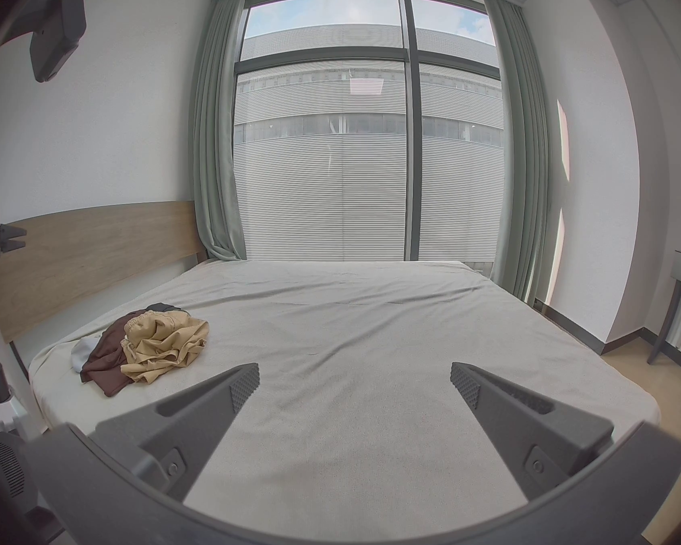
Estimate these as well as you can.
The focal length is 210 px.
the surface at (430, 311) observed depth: 74.5 centimeters
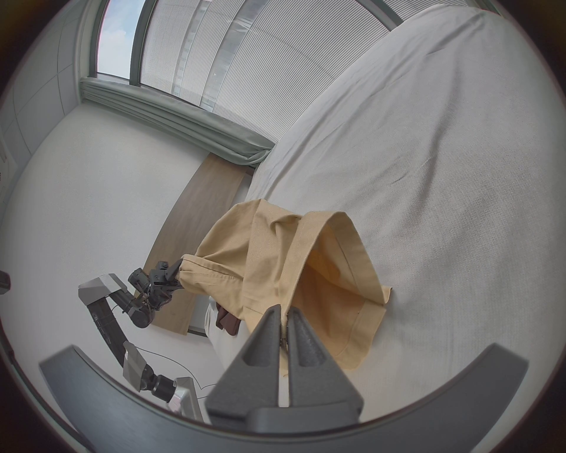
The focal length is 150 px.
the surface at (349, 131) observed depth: 32.5 centimeters
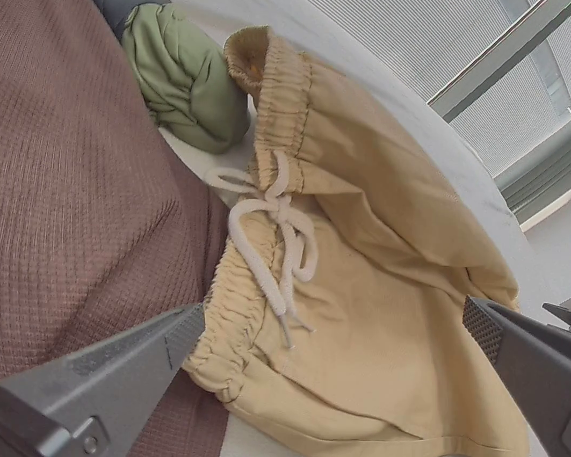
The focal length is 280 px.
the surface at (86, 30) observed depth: 11.8 centimeters
